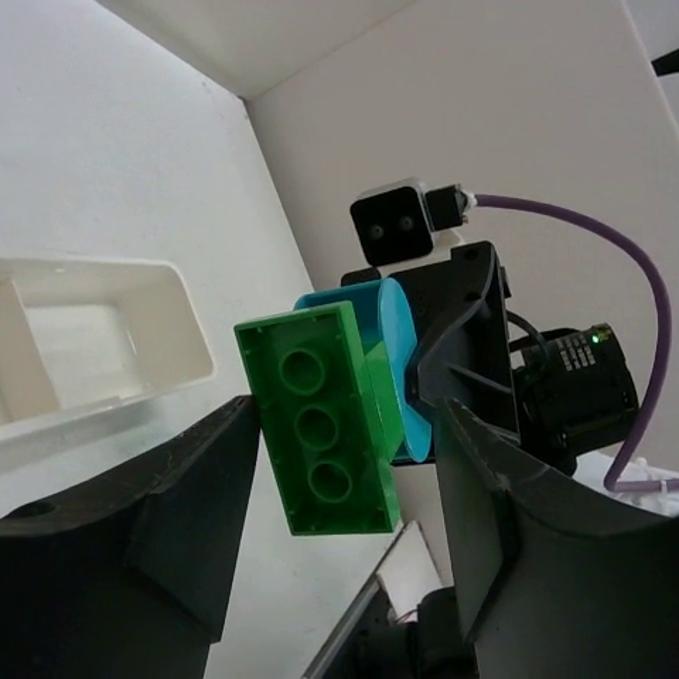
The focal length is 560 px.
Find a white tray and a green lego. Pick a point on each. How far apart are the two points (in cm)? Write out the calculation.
White tray: pixel (78, 367), depth ≈ 38.1 cm
Green lego: pixel (323, 396), depth ≈ 14.8 cm
Difference across the image ≈ 19.1 cm
Depth difference = 38.1 - 14.8 = 23.3 cm
Total distance = √(difference across the image² + depth difference²) = √(19.1² + 23.3²) = 30.1 cm
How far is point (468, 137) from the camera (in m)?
0.805
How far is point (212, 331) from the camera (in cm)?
54.9
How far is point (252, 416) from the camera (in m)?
0.139
